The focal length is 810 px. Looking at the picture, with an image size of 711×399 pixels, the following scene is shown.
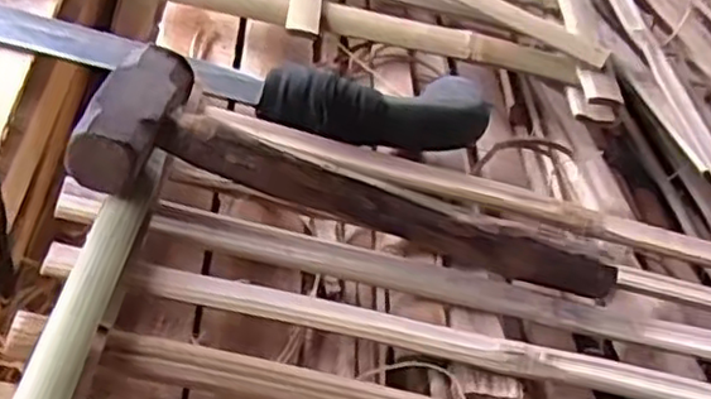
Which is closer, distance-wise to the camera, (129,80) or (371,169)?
(129,80)

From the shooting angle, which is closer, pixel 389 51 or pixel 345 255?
pixel 345 255

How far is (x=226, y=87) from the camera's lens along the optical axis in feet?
1.559

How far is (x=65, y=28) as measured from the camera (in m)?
0.489

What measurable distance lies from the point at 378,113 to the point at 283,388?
0.191 meters

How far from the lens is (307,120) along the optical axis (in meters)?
0.460

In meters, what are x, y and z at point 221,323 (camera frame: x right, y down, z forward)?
(-0.061, 0.057, 0.365)

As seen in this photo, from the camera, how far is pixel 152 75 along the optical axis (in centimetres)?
38.4

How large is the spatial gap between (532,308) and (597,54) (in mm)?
252

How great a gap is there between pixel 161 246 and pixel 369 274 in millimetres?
102

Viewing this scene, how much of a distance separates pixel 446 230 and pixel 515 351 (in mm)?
68

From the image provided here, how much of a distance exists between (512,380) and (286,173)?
5.64 inches

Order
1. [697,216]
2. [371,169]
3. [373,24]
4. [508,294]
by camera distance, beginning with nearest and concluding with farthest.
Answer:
[508,294]
[371,169]
[373,24]
[697,216]

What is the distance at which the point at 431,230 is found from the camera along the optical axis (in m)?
0.397

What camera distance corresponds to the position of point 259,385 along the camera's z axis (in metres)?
0.331

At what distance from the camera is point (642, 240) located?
1.597ft

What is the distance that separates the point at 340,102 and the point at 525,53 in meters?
0.191

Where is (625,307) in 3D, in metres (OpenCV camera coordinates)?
(0.159, 0.063, 0.472)

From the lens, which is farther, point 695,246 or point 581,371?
point 695,246

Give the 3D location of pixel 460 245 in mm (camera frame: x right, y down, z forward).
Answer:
(52, 23, 403)

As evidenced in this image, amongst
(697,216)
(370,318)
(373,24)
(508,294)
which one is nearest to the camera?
(370,318)

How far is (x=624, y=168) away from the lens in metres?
0.634

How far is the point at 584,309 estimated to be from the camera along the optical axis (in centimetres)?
42.0
